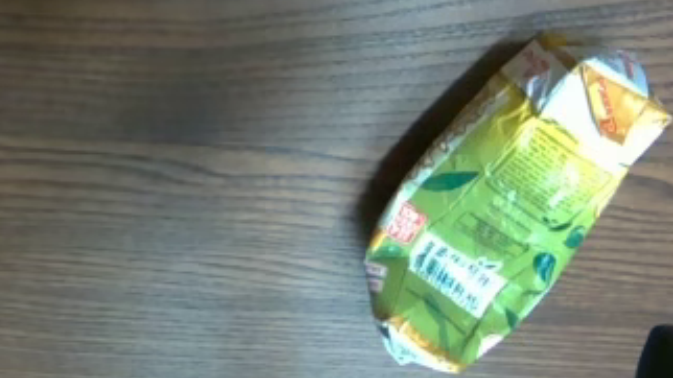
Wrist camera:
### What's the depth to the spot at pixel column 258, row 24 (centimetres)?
26.2 cm

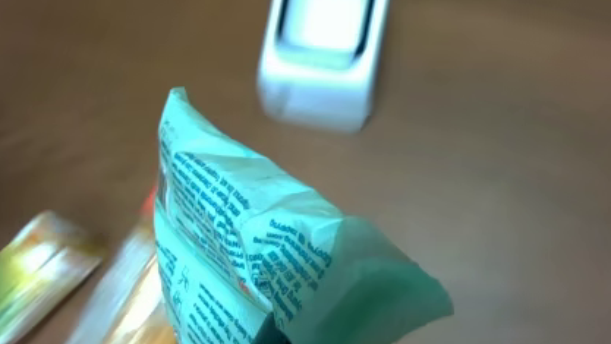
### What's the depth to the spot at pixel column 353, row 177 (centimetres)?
39.5 cm

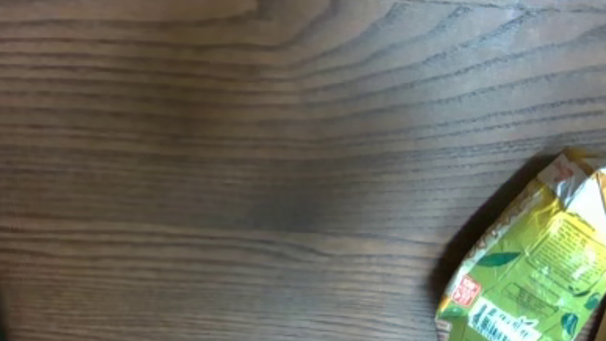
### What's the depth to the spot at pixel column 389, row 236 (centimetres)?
28.1 cm

